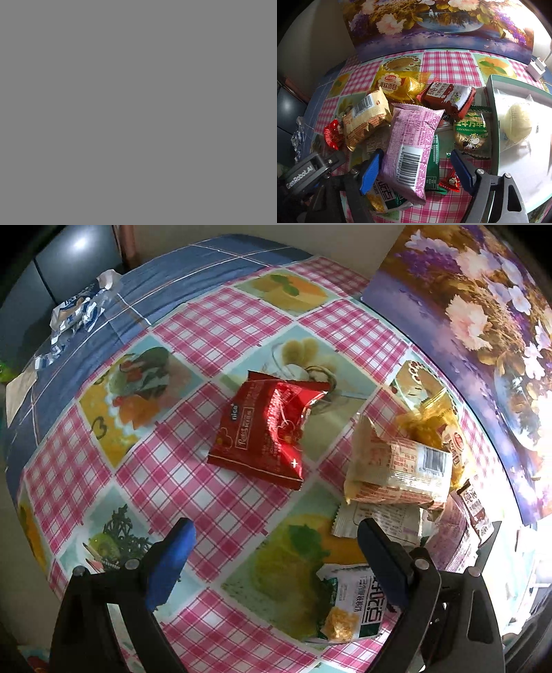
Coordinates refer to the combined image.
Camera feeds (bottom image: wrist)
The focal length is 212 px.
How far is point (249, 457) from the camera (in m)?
0.136
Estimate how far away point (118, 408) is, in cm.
15.9
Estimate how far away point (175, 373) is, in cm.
17.4
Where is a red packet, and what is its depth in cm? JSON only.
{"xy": [268, 428], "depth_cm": 12.9}
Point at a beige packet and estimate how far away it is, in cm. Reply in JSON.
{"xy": [396, 466], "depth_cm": 11.9}
